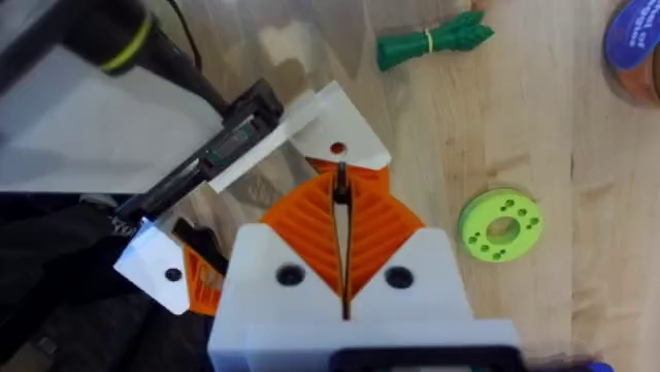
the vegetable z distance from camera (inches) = 13.3
